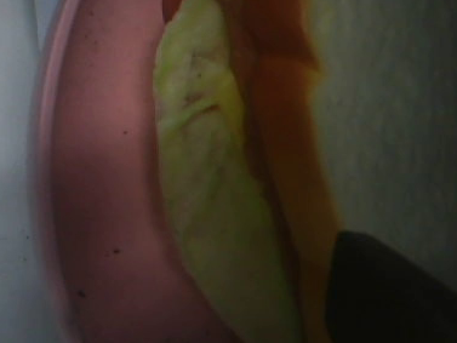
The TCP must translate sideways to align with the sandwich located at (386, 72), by 6.5 centimetres to the right.
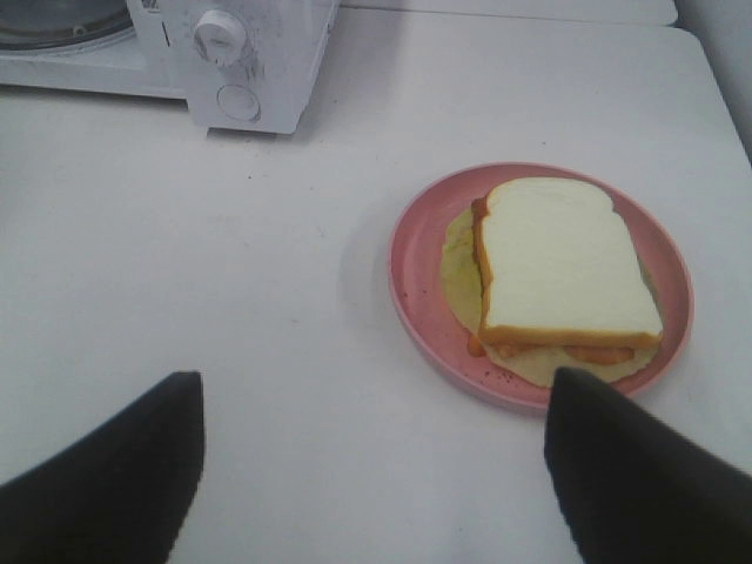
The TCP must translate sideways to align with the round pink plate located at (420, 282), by 3.9 centimetres to the right.
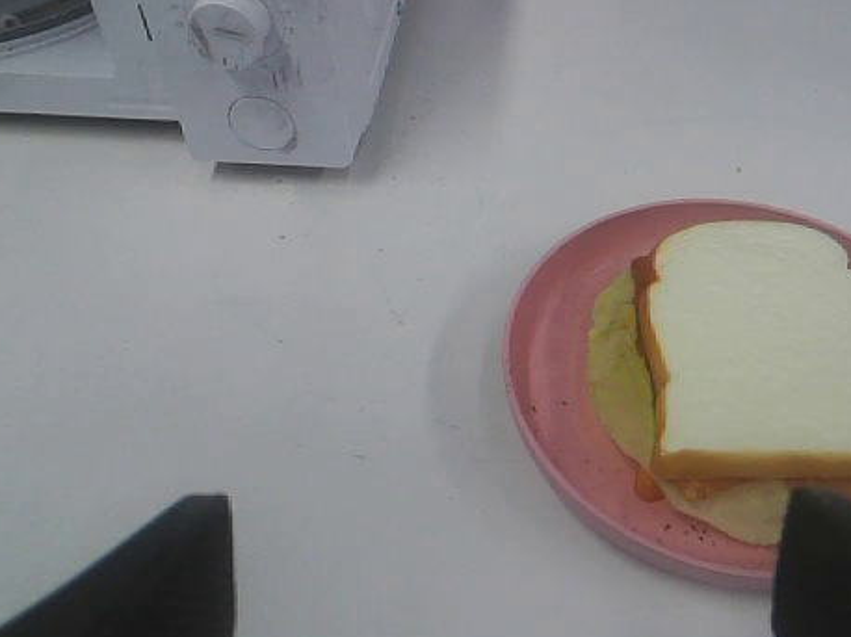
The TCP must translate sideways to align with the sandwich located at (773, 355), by 11.8 centimetres to the right.
